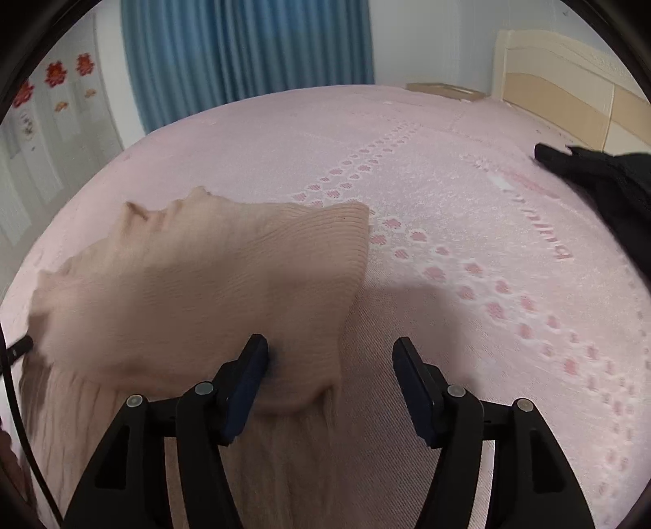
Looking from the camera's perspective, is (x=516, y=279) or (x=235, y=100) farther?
(x=235, y=100)

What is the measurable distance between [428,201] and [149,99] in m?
2.283

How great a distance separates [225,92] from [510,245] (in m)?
2.028

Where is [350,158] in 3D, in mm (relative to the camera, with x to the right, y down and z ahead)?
(25, -147, 291)

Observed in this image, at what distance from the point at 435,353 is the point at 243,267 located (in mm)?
129

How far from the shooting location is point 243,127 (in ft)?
1.604

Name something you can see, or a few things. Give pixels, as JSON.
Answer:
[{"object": "black garment", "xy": [602, 183]}, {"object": "wooden headboard", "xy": [570, 81]}]

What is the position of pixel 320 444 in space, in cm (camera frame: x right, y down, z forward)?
(-0.5, 7.5, 9.5)

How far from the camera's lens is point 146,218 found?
23.0cm

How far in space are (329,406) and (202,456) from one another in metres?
0.072

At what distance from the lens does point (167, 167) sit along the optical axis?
37.9 cm

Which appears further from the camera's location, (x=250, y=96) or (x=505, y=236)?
(x=250, y=96)

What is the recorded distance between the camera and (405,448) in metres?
0.091

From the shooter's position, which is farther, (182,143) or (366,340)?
(182,143)

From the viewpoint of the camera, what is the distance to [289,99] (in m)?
0.753

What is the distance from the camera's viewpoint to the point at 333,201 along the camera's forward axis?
0.223 metres

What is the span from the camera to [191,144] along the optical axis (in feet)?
1.547

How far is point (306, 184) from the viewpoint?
24.9 centimetres
